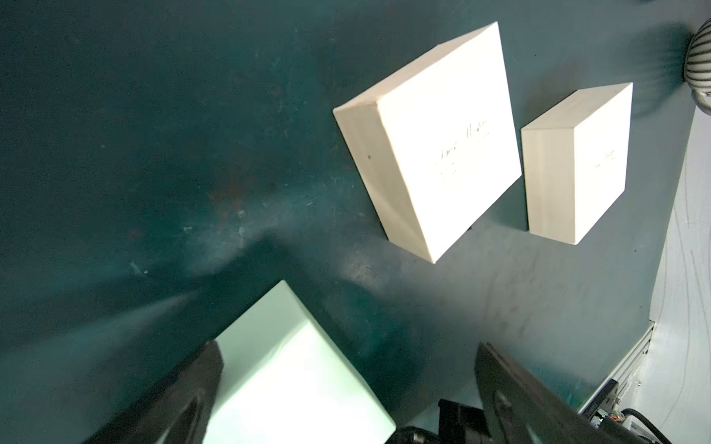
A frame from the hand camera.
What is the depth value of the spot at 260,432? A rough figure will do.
Roughly 10 cm

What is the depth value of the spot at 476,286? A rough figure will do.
Roughly 22 cm

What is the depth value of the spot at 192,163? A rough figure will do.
Roughly 10 cm

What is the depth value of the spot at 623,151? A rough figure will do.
Roughly 22 cm

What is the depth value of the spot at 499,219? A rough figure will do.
Roughly 21 cm

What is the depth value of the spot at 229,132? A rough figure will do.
Roughly 10 cm

